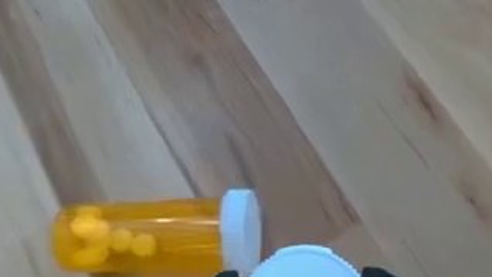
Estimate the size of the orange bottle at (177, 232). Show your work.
Real span ≈ 6.6 cm
Edges: (53, 232), (260, 232)
Span in pixels = 260 - 53 = 207 px
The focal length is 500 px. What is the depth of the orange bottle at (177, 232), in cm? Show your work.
Distance = focal length * real span / span in pixels = 500 * 6.6 / 207 = 15.9 cm
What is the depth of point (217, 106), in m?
0.18
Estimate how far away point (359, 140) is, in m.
0.17
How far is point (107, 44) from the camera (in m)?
0.20
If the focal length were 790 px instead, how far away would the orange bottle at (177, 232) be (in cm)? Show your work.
Distance = focal length * real span / span in pixels = 790 * 6.6 / 207 = 25.2 cm
